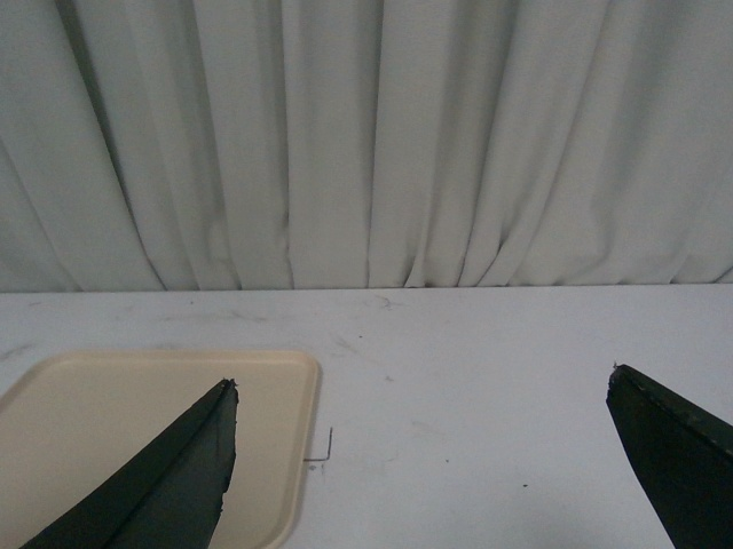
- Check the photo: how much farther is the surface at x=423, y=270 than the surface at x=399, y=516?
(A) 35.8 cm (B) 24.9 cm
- B
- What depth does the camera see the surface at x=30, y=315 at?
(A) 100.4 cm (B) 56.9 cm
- B
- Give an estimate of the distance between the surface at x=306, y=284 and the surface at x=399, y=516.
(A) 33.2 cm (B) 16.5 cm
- A
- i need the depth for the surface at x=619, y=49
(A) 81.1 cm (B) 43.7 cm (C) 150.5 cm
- B
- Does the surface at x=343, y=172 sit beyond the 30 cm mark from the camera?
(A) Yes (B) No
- A
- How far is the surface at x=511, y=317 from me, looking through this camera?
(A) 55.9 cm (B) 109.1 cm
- A
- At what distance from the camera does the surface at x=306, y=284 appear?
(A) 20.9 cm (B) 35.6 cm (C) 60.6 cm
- C
